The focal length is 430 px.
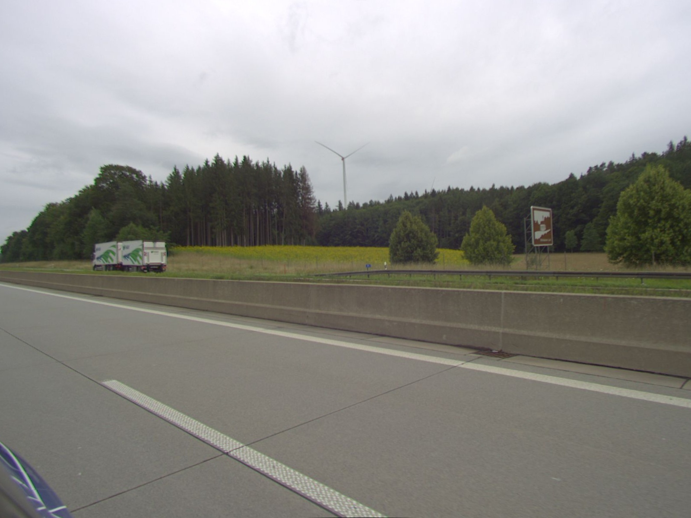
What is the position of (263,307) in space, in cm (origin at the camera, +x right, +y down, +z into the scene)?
(-220, 128, 1177)

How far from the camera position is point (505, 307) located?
6.99 metres

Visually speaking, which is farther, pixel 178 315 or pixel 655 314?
pixel 178 315

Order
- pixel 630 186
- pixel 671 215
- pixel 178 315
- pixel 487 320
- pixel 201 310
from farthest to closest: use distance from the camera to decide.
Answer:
1. pixel 630 186
2. pixel 671 215
3. pixel 201 310
4. pixel 178 315
5. pixel 487 320

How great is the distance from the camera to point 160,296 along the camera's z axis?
16.5 metres

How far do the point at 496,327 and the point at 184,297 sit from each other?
11358 millimetres

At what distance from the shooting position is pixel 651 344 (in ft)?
18.2

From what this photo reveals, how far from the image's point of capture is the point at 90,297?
20.4 metres

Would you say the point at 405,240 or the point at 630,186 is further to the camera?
the point at 405,240

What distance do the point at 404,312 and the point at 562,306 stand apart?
118 inches

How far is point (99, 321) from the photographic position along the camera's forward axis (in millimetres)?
11597

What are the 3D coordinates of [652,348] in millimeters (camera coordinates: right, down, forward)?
(4067, 1153, 5534)

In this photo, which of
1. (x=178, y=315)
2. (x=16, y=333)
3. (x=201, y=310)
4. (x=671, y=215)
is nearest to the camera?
(x=16, y=333)

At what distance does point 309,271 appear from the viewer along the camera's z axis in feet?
143

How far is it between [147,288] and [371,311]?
1182cm

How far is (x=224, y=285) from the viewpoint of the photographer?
13.3 metres

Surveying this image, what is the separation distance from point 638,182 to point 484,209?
40.8 feet

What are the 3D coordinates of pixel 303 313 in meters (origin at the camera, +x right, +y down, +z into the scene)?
(-1.00, 1.29, 10.57)

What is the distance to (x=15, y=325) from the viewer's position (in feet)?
36.8

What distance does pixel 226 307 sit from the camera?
13112 millimetres

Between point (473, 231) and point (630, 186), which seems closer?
point (630, 186)

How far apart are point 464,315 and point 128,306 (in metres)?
12.7

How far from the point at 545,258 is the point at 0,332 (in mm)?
27921
